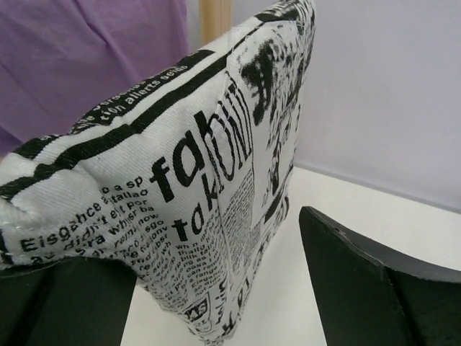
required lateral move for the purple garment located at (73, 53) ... left
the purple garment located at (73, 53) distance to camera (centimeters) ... 26.6
